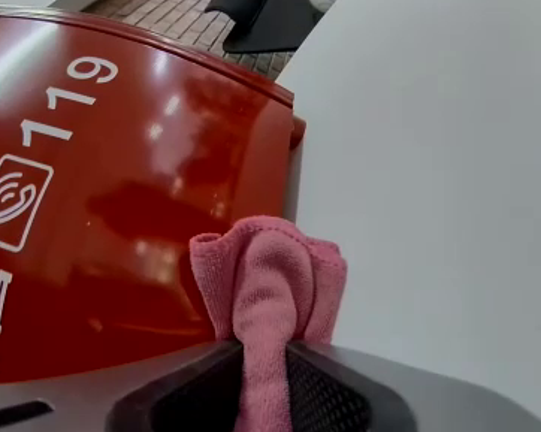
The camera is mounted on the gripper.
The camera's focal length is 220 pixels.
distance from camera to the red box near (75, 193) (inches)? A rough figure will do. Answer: 4
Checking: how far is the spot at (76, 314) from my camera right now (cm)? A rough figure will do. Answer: 8
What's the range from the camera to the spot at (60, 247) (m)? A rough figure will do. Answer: 0.08
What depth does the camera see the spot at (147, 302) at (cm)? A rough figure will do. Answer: 9
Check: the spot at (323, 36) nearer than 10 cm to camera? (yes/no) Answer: no
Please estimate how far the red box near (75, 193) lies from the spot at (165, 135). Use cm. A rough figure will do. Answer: 6
